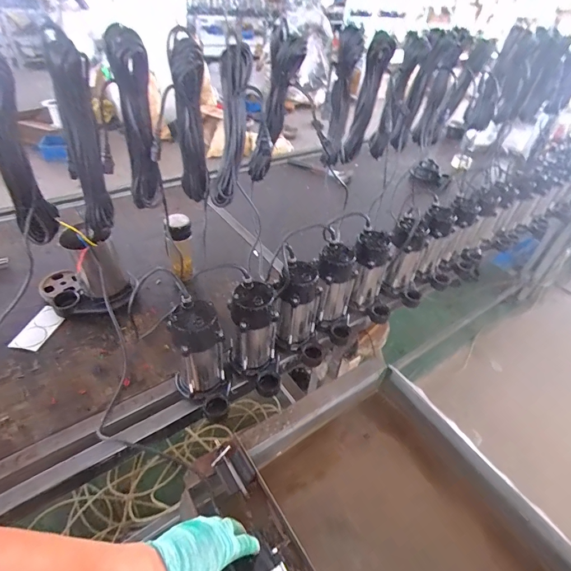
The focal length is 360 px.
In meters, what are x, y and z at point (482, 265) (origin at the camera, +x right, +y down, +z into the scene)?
(1.279, -0.132, 2.331)

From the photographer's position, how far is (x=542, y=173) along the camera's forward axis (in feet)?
4.410

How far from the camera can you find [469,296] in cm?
220.0

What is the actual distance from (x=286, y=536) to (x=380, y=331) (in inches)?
39.74

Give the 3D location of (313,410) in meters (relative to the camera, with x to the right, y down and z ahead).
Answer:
(0.063, 0.285, 0.819)

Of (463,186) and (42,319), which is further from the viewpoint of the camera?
(463,186)

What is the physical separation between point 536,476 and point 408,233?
1537 mm

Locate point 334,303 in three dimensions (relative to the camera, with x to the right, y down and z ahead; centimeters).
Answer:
(12.7, 4.7, 93.0)

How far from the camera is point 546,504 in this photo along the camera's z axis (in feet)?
5.136

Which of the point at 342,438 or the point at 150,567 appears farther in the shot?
the point at 342,438

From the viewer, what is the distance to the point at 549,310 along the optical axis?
222.6 cm

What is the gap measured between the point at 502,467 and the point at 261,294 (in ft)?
5.211

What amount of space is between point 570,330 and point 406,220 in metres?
1.982

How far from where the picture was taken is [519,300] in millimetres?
2172

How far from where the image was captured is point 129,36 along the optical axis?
0.581m

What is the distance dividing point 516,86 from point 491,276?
1.226m

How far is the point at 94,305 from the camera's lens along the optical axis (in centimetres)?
96.0

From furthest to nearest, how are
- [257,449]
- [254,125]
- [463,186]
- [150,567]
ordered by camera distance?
[463,186] → [254,125] → [257,449] → [150,567]

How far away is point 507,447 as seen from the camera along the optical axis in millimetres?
1754

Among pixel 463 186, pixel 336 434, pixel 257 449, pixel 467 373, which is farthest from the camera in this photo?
pixel 467 373

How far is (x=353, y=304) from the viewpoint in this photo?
1.016m

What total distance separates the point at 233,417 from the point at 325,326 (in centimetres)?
84.3

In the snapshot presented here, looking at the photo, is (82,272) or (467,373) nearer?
(82,272)
